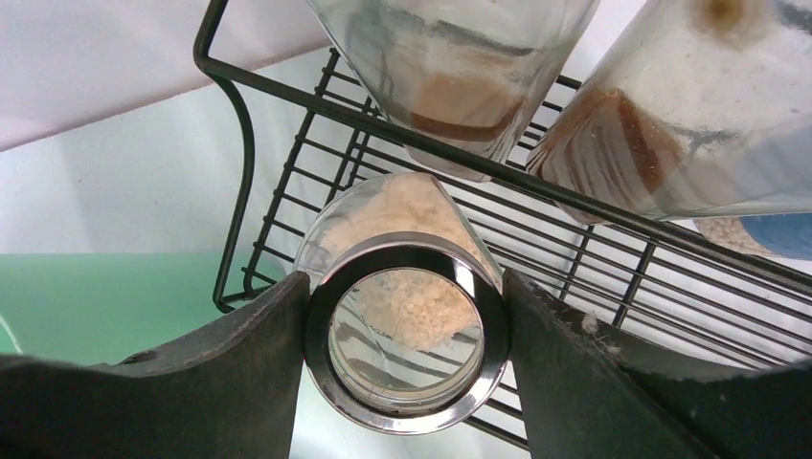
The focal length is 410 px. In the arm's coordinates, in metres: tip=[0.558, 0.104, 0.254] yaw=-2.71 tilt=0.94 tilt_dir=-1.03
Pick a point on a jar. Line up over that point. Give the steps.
Jar: at (407, 339)
Where the gripper would land: (408, 278)
Offset right in the image: about 0.003 m
Offset up in the image: about -0.017 m
Image right, in the arm's axes = (cos(yaw), sin(yaw)) = (cos(-2.71), sin(-2.71)) = (-0.908, -0.418)
Image up, in the arm's axes = (-sin(yaw), cos(yaw)) = (0.418, -0.908)
Move = offset right * image right + offset up * image up = 0.003 * (-0.908, -0.418) + (-0.017) * (0.418, -0.908) = (-0.010, 0.014) m
New position = tip + move = (0.558, 0.104) + (-0.010, 0.014) = (0.548, 0.118) m
Length of the move = sqrt((-0.010)^2 + 0.014^2) = 0.017 m
Lined up already (within 0.02 m)? 0.017 < 0.02, so yes
